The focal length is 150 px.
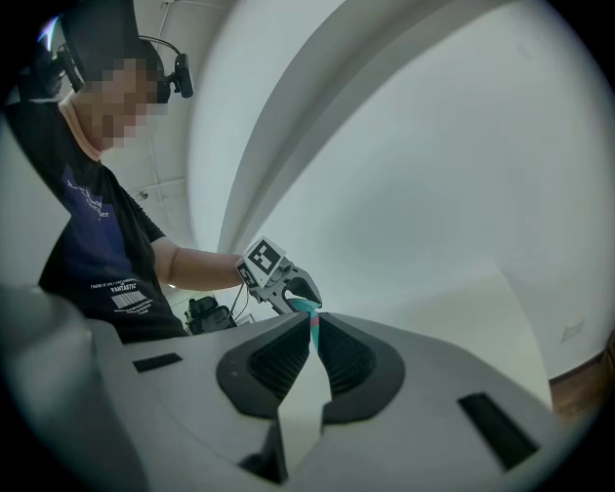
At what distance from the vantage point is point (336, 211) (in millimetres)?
481

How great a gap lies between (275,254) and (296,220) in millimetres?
360

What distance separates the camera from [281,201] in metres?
0.655

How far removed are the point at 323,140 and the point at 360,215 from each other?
0.277 m

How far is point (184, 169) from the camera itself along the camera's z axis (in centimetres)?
169.8

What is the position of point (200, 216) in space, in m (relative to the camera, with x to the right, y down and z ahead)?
(-1.191, -0.324, 1.418)

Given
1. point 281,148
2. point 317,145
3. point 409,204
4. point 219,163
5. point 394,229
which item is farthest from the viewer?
point 219,163

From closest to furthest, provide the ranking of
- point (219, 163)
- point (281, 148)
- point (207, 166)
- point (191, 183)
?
point (281, 148), point (219, 163), point (207, 166), point (191, 183)

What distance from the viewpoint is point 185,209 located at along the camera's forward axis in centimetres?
251.4

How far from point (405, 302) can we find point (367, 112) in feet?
1.906

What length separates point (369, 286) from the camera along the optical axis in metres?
0.490

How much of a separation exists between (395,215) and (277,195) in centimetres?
50.9

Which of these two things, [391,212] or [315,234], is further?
[315,234]

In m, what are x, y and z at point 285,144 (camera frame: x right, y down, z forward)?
(-0.091, -0.413, 0.527)

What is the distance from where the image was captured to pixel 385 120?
0.923ft

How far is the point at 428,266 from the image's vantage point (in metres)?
0.337

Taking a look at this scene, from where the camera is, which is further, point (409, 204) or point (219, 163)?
point (219, 163)

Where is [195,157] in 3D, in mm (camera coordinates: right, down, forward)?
(-1025, -797, 1030)

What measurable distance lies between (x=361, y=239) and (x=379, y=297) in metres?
0.218

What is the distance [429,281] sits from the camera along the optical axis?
34.4 cm

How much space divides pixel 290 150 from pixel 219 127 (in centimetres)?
45.3

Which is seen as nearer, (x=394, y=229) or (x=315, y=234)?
(x=394, y=229)

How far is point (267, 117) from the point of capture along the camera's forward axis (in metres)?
0.370
